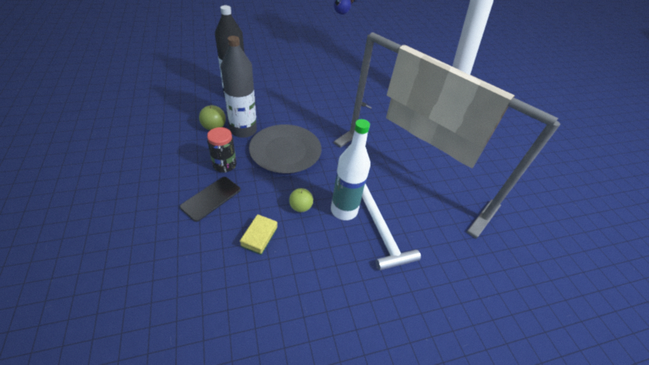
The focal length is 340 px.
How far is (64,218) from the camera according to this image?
85.4 centimetres

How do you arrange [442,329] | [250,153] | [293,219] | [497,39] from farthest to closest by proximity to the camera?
[497,39] > [250,153] > [293,219] > [442,329]

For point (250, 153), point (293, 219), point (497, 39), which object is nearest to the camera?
point (293, 219)

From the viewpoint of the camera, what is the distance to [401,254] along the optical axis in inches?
33.09

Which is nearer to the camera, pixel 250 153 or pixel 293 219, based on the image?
pixel 293 219

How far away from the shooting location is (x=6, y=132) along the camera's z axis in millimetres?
1037

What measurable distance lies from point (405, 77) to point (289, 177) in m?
0.430

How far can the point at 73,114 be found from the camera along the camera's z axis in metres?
1.116

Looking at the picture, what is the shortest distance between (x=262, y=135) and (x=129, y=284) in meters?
0.572

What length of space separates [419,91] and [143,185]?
79.2 cm

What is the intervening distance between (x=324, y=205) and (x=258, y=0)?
146.5 centimetres

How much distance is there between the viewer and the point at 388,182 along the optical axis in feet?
3.404

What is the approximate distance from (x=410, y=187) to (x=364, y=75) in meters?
0.358

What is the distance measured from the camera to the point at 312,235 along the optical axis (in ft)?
2.906

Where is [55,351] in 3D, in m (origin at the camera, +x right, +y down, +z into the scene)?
(-0.520, 0.327, 0.656)

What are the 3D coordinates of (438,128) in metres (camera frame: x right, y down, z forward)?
(0.315, -0.149, 0.938)

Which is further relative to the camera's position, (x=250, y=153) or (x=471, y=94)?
(x=250, y=153)

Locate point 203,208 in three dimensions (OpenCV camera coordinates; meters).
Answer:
(-0.322, 0.068, 0.902)

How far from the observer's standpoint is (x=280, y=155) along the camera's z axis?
106.8cm

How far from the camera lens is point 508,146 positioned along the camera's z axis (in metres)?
1.206

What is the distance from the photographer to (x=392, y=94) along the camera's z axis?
0.946m

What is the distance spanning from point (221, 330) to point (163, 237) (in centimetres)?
28.7
